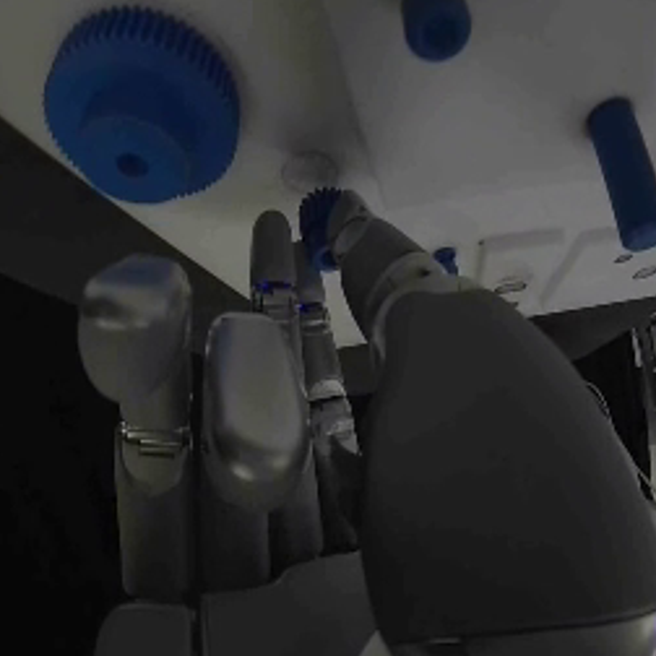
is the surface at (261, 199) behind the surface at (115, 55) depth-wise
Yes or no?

Yes.

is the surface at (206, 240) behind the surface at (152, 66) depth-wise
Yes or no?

Yes.

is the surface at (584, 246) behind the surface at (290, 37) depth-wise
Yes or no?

Yes.

